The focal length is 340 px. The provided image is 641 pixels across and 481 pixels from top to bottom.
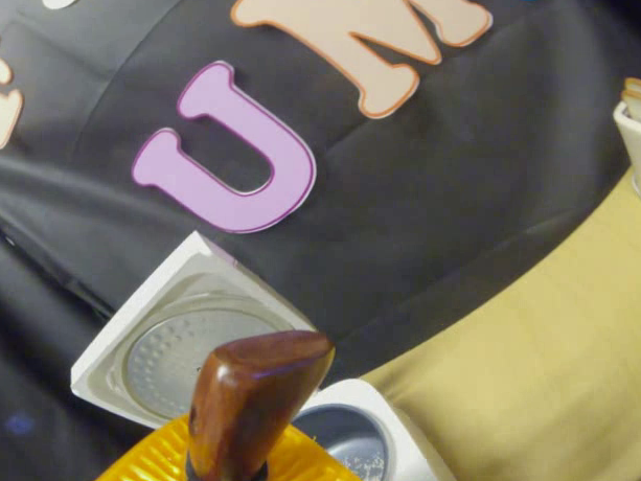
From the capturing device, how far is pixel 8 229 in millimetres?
501

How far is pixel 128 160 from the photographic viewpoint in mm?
494

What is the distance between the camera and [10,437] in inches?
14.49

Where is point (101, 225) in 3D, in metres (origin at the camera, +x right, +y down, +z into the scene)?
(-0.403, -0.042, 0.534)

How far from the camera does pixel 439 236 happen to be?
537 millimetres

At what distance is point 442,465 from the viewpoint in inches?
10.98

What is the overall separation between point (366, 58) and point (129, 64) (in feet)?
1.21

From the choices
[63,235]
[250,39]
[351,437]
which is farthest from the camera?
[63,235]

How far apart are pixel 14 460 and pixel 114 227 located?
66.3 centimetres

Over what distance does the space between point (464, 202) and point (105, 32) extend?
0.67m

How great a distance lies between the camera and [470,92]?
434 mm

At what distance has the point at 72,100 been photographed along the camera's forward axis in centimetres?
43.5

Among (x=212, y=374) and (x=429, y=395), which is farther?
(x=429, y=395)

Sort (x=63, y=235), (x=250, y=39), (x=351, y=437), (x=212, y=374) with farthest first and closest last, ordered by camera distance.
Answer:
(x=63, y=235), (x=250, y=39), (x=351, y=437), (x=212, y=374)

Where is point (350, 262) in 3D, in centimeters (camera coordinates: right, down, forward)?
(5.2, 4.1, 56.1)

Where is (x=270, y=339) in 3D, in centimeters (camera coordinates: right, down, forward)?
(-1.2, 2.8, 8.0)

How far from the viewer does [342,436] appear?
313 millimetres

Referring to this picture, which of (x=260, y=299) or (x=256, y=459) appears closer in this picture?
(x=256, y=459)

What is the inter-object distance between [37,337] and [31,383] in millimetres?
147

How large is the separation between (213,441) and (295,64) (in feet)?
1.64

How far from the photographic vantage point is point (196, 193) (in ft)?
1.72

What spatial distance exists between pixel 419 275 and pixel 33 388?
85.7 cm

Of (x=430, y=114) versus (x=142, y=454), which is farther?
(x=430, y=114)
